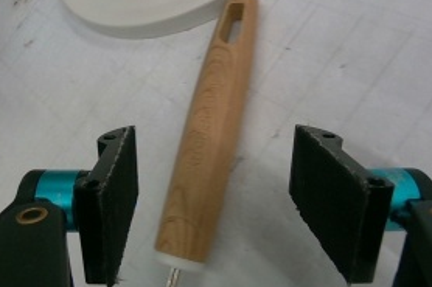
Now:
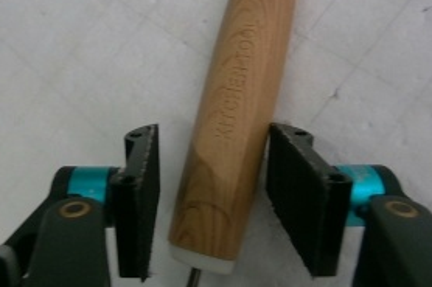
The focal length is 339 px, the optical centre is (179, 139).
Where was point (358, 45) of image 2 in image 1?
[293, 96]
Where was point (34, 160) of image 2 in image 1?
hidden
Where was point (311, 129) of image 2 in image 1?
[258, 162]
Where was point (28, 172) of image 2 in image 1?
hidden
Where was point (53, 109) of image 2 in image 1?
[77, 153]
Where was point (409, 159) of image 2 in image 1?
hidden
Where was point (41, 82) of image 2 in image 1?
[69, 134]
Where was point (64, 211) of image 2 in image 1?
on the gripper
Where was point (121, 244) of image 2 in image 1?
on the gripper
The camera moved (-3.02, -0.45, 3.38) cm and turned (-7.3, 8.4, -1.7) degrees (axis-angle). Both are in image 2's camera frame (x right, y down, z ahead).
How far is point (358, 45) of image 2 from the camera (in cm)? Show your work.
Match in image 1: (293, 96)
Lens distortion: small
With the camera's turn undone = (293, 96) rotated by (7.3, -8.4, 1.7) degrees = (244, 56)
Parallax in x = 244 − 358 = -114 px
Pixels from centre = 244 − 179 = 65 px
Depth = (focal length × move right − pixels from centre × move ahead) / parallax = (339 × (-3.02) − 65 × 3.38) / (-114) = (-1023.78 − 219.7) / (-114) = -1243.48 / (-114) = 10.9 cm
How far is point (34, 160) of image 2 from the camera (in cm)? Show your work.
Match in image 1: hidden, so can't triangulate
Depth by eye ≈ 14.1 cm
